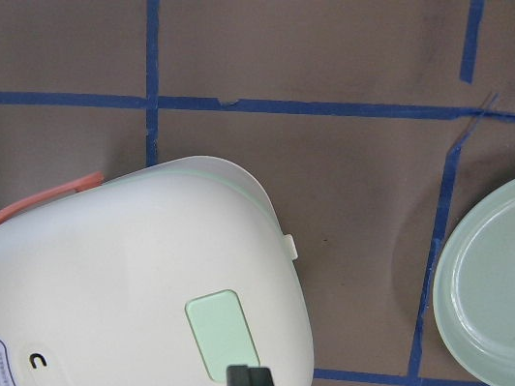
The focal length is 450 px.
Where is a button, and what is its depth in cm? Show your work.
Location: (227, 337)
Edge pixels: (197, 344), (248, 326)
Apparent size = sqrt((248 - 197)**2 + (344 - 326)**2) = 54 px
True size ~ 2.6 cm
Depth = focal length * true size / apparent size = 450 * 2.6 / 54 = 21.7 cm
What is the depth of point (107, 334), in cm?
21.6
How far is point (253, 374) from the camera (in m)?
0.15
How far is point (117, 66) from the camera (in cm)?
36.3
